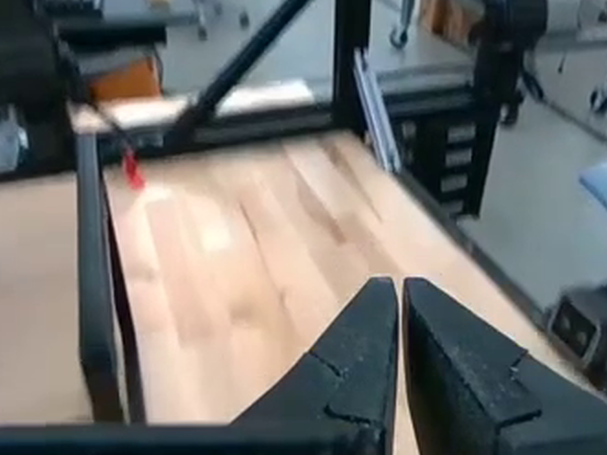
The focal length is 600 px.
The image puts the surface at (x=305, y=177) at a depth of 69.4 centimetres.
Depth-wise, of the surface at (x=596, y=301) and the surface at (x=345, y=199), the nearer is the surface at (x=596, y=301).
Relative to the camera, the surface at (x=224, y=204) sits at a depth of 64.4 centimetres.
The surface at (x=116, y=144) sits 70.9 centimetres from the camera.
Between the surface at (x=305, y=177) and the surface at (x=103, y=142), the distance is 24.1 centimetres.
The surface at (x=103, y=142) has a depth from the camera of 71.1 centimetres.
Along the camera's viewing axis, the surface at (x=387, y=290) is 10.0 centimetres out.
